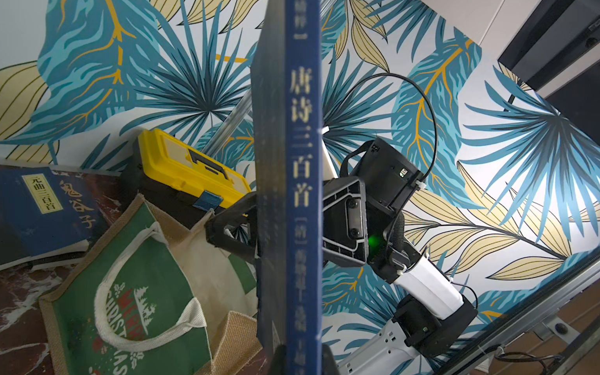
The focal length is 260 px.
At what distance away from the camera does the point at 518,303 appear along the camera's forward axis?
2.248 ft

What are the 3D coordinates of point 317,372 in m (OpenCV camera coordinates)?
(0.005, 0.047, 0.068)

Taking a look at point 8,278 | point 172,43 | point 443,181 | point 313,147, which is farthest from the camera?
point 443,181

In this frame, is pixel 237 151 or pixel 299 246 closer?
pixel 299 246

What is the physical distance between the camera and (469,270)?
0.723 m

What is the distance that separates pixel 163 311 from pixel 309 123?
1.182ft

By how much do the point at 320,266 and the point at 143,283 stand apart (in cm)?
37.4

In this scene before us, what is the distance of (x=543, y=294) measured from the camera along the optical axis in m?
0.658

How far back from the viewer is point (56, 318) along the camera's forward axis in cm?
39.9

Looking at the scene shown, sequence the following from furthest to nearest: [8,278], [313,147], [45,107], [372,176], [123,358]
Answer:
[45,107]
[8,278]
[123,358]
[372,176]
[313,147]

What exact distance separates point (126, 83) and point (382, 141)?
64.1 cm

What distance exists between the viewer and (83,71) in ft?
1.843

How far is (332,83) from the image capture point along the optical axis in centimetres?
88.6

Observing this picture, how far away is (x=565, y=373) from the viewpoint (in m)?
0.506

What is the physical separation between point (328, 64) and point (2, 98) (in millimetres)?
788

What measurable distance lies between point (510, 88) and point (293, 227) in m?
0.898

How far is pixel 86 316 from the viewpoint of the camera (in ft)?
1.212

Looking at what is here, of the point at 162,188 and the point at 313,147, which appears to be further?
the point at 162,188

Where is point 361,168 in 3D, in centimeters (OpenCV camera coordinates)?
(7.1, -1.9, 30.1)

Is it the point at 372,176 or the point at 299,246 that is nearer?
the point at 299,246

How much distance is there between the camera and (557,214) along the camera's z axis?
2.193 feet

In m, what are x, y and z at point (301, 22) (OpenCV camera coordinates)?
(0.000, -0.035, 0.063)

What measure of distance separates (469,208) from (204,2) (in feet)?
2.769
